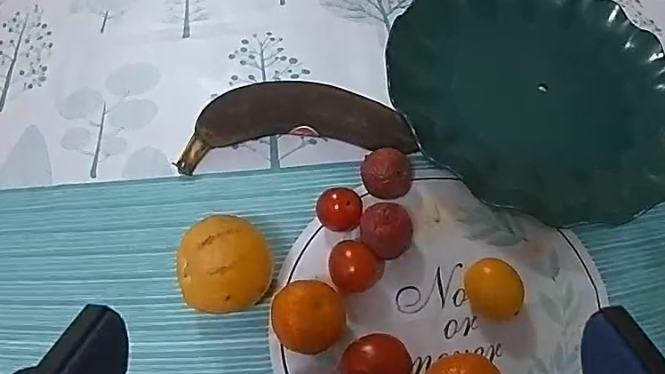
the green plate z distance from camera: 395 millimeters.
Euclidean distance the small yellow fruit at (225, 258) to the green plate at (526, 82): 258 millimeters.
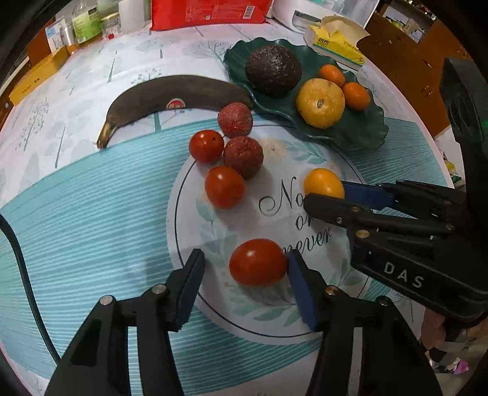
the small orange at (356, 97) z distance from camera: 187 millimeters.
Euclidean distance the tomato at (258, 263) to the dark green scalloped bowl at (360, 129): 214 millimeters.
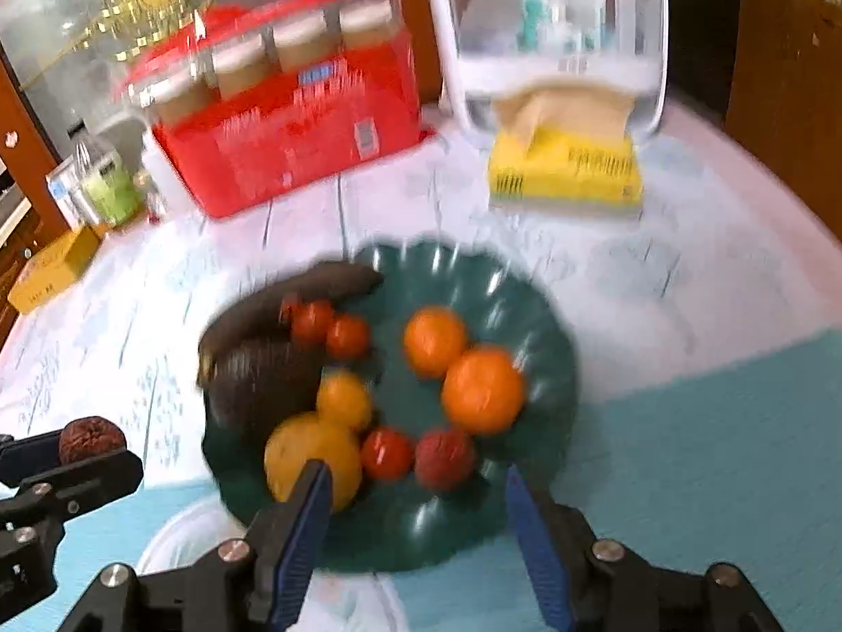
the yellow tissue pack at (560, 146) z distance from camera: 309 millimeters.
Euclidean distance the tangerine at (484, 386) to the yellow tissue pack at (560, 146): 229 millimeters.
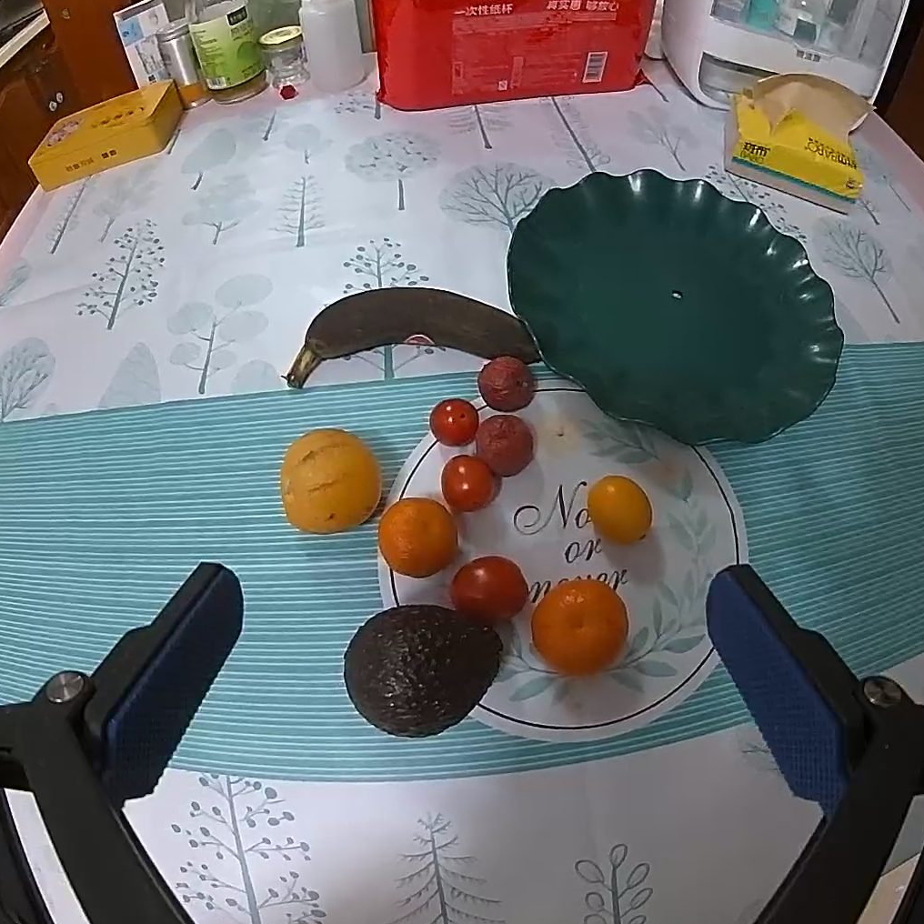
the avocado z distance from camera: 213 millimeters.
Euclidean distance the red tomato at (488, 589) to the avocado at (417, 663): 55 millimeters.
